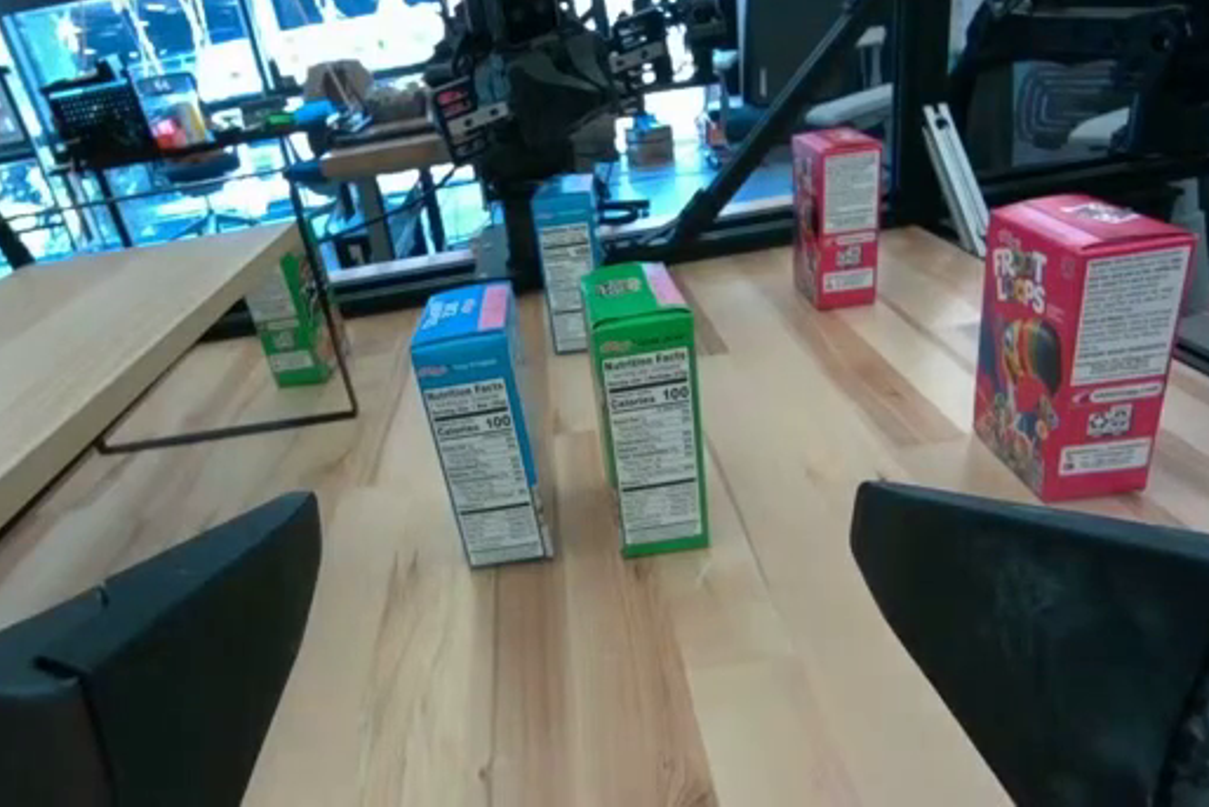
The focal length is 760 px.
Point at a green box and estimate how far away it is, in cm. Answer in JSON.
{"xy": [638, 321], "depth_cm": 32.5}
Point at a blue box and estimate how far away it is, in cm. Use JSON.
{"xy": [476, 382], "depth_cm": 34.5}
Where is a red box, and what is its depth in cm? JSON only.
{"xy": [1087, 264], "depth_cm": 30.9}
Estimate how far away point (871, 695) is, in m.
0.294
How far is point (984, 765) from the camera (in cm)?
26.2
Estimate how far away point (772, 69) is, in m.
2.985
